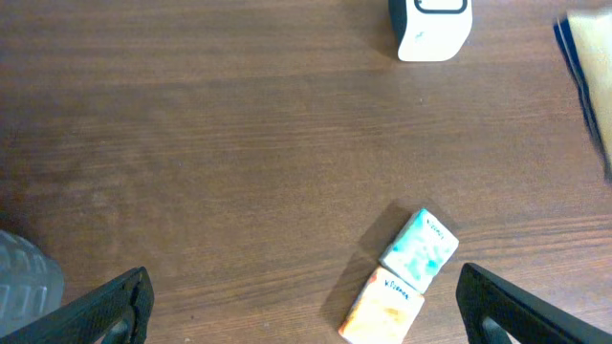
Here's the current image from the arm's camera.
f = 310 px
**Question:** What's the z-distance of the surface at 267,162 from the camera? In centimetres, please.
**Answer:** Roughly 36.8 centimetres

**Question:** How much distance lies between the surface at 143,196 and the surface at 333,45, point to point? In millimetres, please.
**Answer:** Roughly 316 millimetres

